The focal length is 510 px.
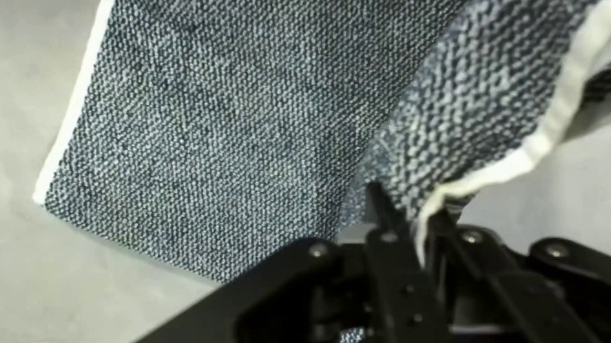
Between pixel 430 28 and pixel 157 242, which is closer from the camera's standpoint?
pixel 430 28

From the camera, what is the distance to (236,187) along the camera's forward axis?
30.4 centimetres

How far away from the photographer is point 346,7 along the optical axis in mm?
270

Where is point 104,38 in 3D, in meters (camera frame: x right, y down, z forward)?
(-0.111, -0.074, 0.279)

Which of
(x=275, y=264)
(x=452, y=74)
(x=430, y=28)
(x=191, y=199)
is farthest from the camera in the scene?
(x=191, y=199)

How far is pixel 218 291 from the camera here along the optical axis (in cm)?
10.6

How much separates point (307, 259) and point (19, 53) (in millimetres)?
252

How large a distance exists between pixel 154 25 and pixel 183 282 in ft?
0.543

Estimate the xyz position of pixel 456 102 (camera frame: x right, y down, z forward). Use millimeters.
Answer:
(46, -21, 152)

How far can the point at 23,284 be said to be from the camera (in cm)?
33.7

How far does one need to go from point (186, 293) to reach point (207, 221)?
6.1 cm

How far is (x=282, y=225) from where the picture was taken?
0.309m

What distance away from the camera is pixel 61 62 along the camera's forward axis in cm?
28.9

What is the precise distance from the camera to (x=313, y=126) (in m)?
0.290

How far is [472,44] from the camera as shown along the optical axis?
0.149 meters

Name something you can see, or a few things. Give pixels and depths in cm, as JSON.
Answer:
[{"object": "white edging", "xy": [506, 168], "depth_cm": 15.3}]

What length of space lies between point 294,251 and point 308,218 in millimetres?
187

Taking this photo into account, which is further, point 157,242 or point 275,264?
point 157,242
